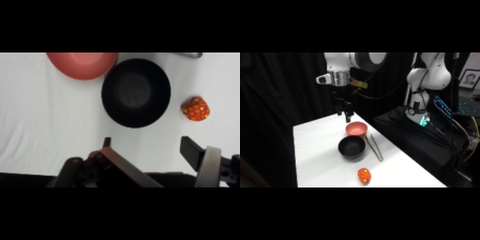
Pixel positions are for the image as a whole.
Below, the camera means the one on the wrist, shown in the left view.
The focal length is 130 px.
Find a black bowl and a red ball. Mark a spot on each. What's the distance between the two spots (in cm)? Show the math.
Black bowl: at (136, 92), depth ≈ 38.1 cm
Red ball: at (195, 108), depth ≈ 34.5 cm
Gap across the image ≈ 16.1 cm
Depth gap = 38.1 - 34.5 = 3.6 cm
Straight-line distance = √(gap across the image² + depth gap²) = √(16.1² + 3.6²) = 16.5 cm
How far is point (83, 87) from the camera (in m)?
0.379
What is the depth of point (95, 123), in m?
0.417
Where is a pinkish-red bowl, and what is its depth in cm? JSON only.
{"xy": [81, 63], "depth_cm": 35.6}
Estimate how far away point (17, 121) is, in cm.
41.3
